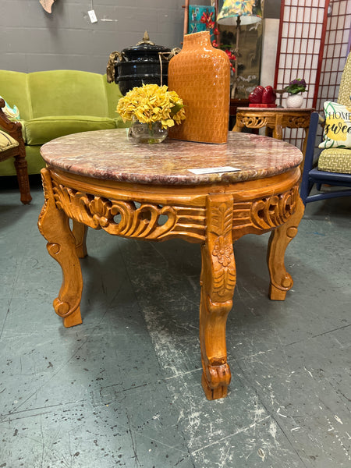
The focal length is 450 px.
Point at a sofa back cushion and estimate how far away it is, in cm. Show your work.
Pixel: (67, 93)
Edge pixels: (30, 91), (106, 97)
Span in pixels = √((106 - 30)² + (97 - 91)²) = 76 px
Real span ≈ 58.1 cm
Depth = focal length × real span / span in pixels = 450 × 58.1 / 76 = 344.0 cm
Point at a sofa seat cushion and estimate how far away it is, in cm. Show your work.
Pixel: (63, 126)
Edge pixels: (26, 132), (113, 120)
Span in pixels = √((113 - 26)² + (132 - 120)²) = 88 px
Real span ≈ 56.8 cm
Depth = focal length × real span / span in pixels = 450 × 56.8 / 88 = 290.5 cm
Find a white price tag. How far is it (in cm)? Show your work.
Pixel: (214, 170)
Edge pixels: (188, 170), (240, 169)
Span in pixels = √((240 - 188)² + (170 - 169)²) = 52 px
Real span ≈ 12.7 cm
Depth = focal length × real span / span in pixels = 450 × 12.7 / 52 = 109.9 cm
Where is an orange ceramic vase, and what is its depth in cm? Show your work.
Pixel: (201, 90)
Edge pixels: (197, 33), (205, 142)
Span in pixels = √((205 - 197)² + (142 - 33)²) = 109 px
Real span ≈ 34.8 cm
Depth = focal length × real span / span in pixels = 450 × 34.8 / 109 = 143.7 cm
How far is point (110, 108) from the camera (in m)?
3.507
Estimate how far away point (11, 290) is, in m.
1.652
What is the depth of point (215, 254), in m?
1.099
